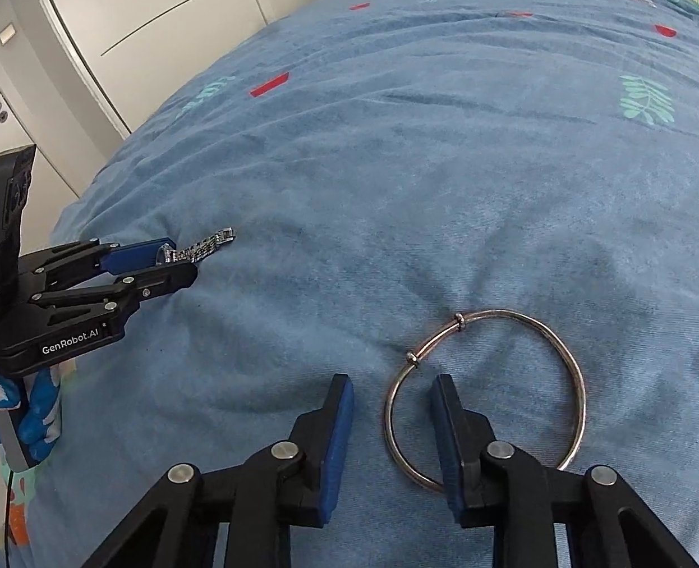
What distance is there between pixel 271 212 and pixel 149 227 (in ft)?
0.42

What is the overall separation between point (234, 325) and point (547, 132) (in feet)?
0.64

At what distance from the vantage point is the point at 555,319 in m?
0.11

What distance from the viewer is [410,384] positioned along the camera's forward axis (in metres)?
0.11

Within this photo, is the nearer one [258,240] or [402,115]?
[258,240]

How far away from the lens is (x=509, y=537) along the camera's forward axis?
0.04 meters

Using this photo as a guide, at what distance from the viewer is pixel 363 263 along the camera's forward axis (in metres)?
0.15

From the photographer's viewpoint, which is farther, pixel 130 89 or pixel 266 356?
pixel 130 89

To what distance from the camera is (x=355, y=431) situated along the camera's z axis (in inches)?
4.36

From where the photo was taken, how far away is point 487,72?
0.698 ft

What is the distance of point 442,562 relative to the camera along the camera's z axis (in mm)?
77

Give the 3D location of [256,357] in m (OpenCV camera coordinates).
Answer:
(-0.040, 0.031, 0.143)

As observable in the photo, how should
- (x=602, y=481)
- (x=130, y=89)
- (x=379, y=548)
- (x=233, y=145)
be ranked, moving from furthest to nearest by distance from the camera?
(x=130, y=89), (x=233, y=145), (x=379, y=548), (x=602, y=481)

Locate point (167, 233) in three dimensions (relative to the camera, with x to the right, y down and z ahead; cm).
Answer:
(-13.4, -3.7, 22.7)

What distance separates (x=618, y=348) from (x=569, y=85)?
0.20m

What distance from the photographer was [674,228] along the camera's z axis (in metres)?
0.10

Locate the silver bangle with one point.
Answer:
(488,399)

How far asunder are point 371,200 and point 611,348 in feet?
0.41
